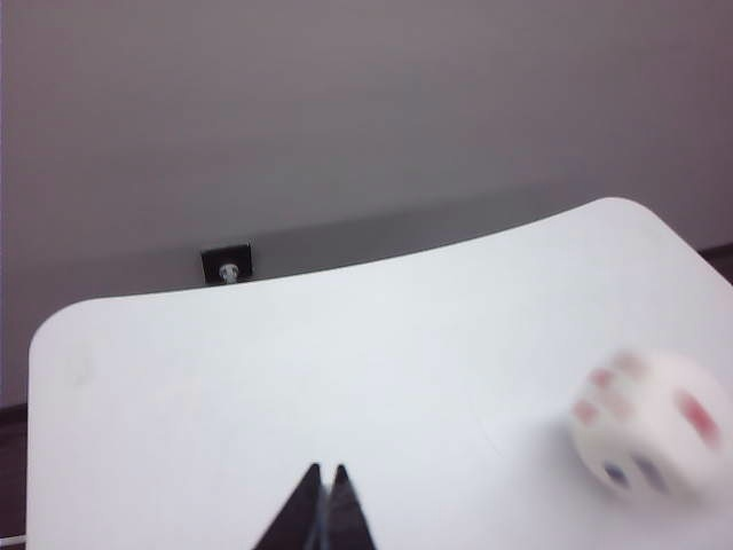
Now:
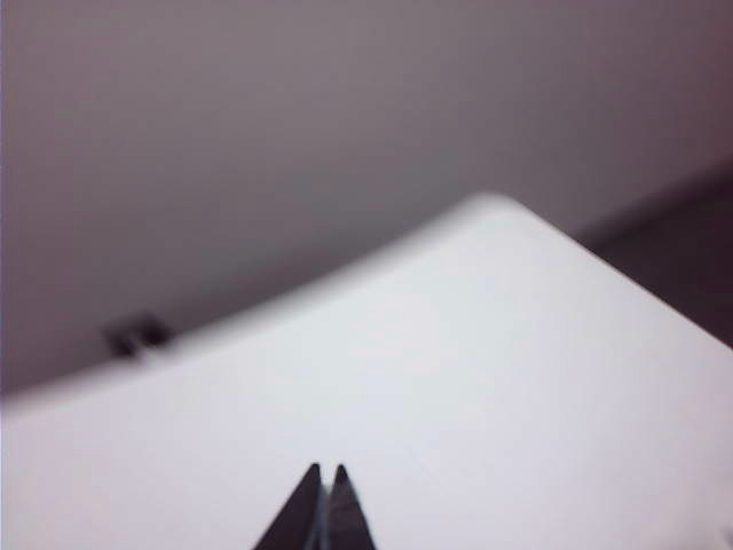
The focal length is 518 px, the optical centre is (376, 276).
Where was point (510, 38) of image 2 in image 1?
[670, 24]
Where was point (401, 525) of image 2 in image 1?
[470, 508]
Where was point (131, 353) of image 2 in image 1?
[223, 283]
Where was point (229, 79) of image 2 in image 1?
[368, 26]
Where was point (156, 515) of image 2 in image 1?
[238, 438]
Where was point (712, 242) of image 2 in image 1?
out of view
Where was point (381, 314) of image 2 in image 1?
[481, 293]
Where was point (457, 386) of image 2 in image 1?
[549, 384]
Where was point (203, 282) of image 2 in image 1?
[301, 226]
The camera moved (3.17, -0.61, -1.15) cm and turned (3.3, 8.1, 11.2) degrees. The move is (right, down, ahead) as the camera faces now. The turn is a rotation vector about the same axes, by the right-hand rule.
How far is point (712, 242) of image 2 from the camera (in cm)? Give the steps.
Match in image 1: out of view, so can't triangulate
Depth by eye ~ 175.9 cm
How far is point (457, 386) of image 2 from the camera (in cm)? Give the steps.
Match in image 1: (549, 384)
Lens distortion: small
With the camera's turn undone = (549, 384) rotated by (-3.3, -8.1, -11.2) degrees = (492, 383)
Parallax in x = 492 - 457 = 35 px
Pixels from centre = 492 - 376 = 116 px
Depth = (focal length * move right - pixels from centre * move ahead) / parallax = (518 * 3.17 - 116 * (-1.15)) / 35 = (1642.06 - (-133.4)) / 35 = 1775.46 / 35 = 50.7 cm
